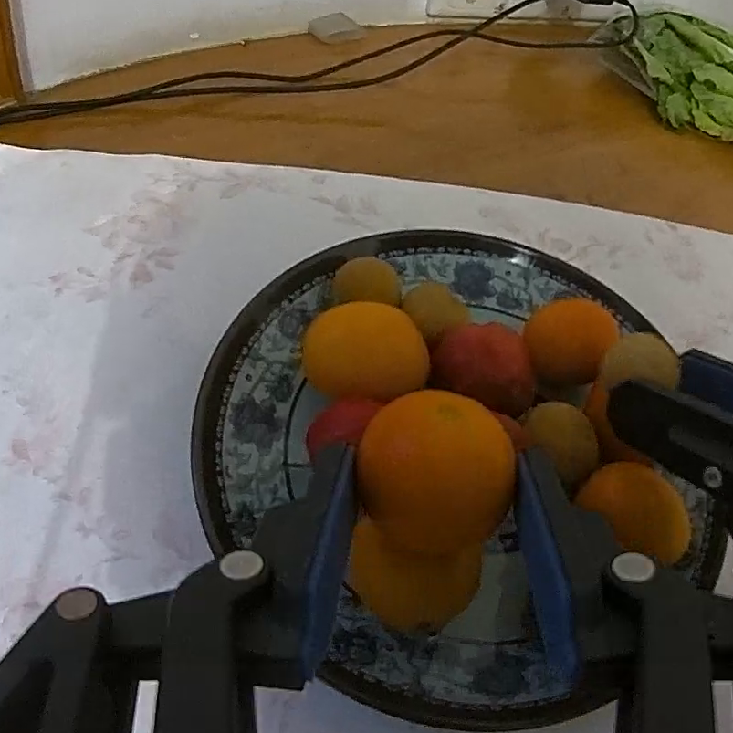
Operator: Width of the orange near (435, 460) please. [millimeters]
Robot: 32 mm
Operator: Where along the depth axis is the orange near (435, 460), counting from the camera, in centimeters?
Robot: The orange near (435, 460) sits about 10.6 cm away.
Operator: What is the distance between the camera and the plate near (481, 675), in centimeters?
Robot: I'd say 12.7 cm.
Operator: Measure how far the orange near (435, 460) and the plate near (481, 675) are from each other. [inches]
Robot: Around 2.8 in.
